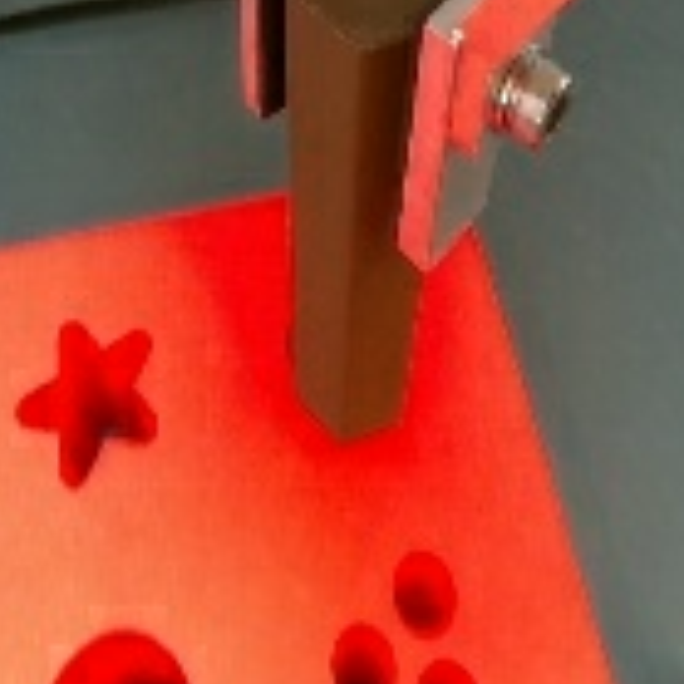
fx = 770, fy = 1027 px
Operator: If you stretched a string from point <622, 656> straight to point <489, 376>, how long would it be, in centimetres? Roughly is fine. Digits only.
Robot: 8
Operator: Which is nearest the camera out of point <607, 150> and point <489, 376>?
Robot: point <489, 376>
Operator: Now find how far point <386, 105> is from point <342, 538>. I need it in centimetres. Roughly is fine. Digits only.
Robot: 9
